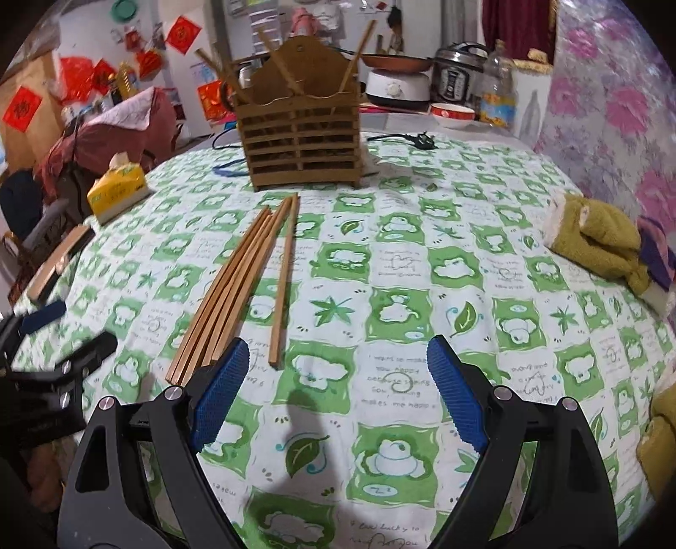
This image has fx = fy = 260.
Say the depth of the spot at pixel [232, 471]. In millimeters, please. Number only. 95
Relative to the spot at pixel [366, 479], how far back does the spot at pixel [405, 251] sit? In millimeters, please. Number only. 115
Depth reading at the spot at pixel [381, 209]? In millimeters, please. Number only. 258
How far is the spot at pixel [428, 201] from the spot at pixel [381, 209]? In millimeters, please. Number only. 56
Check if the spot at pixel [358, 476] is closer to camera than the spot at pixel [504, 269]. Yes.
